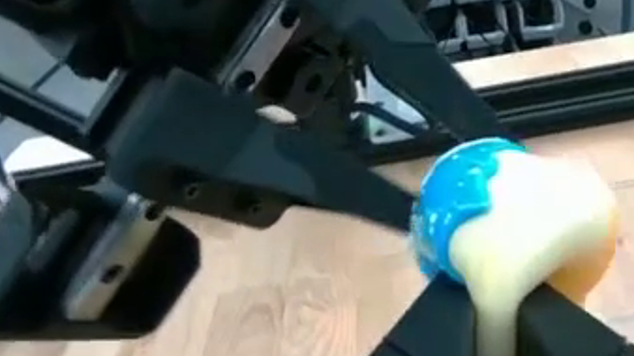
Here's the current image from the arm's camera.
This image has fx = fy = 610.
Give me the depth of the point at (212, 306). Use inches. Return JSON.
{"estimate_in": 16.3}
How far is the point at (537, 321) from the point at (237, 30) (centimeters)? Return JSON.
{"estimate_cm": 10.1}
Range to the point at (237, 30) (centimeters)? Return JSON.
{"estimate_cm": 14.8}
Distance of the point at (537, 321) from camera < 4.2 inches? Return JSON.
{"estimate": true}
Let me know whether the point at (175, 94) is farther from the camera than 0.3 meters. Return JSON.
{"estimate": false}
